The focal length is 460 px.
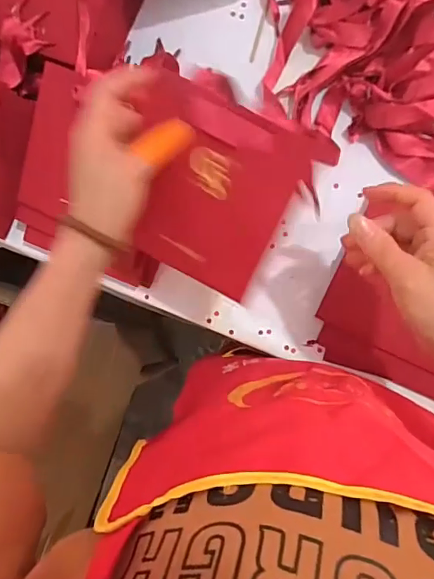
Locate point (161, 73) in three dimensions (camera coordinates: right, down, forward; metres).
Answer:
(-0.040, -0.154, 0.325)

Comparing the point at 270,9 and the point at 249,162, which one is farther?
the point at 270,9

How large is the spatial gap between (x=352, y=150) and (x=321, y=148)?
3.7cm

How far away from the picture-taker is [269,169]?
13.03 inches

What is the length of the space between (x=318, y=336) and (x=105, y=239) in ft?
0.776

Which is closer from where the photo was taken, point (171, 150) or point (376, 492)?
point (376, 492)

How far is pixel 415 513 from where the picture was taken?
0.180 meters

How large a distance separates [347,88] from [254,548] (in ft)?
1.425

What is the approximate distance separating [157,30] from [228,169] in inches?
10.34

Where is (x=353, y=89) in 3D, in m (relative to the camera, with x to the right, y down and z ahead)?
(0.136, -0.201, 0.456)

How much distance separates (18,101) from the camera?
0.460 m

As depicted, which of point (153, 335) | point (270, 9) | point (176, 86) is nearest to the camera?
point (176, 86)

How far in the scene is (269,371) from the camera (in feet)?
1.371

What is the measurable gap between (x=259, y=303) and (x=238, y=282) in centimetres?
10.3

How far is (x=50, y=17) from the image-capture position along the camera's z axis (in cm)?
45.2

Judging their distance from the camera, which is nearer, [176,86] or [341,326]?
[176,86]

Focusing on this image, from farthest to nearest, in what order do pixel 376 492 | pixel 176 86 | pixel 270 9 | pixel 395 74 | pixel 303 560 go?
pixel 270 9 > pixel 395 74 > pixel 176 86 > pixel 376 492 > pixel 303 560

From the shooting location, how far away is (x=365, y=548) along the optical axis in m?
0.164

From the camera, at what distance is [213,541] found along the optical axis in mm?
167

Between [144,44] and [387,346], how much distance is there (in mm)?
410

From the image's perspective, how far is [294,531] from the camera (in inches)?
6.53

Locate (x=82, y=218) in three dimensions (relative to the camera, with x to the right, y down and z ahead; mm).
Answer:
(-93, -49, 316)

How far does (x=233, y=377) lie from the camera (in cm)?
42.3
